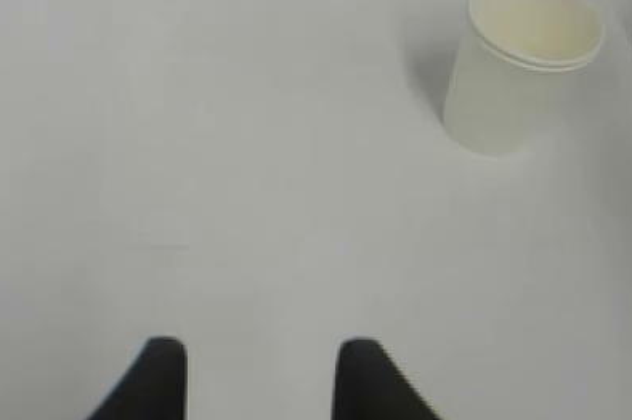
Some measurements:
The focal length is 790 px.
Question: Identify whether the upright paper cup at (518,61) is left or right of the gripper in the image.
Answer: Right.

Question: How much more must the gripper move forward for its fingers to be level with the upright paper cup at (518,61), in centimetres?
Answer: 30.4 cm.

